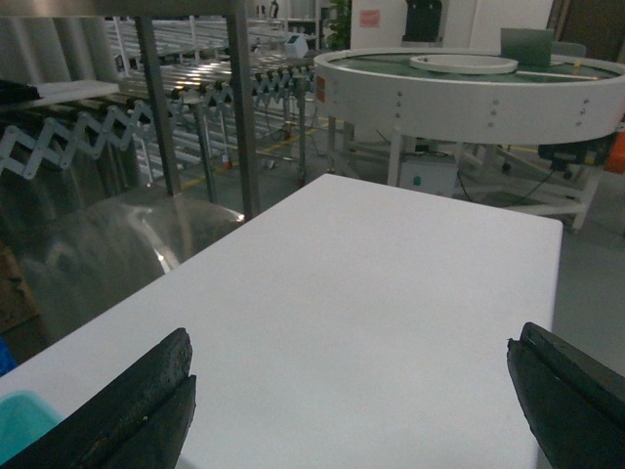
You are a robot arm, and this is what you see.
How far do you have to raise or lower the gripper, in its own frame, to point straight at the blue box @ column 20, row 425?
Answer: 17.4 centimeters down
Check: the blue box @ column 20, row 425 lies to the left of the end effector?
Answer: Yep
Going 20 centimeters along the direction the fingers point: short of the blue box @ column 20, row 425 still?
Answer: Nope
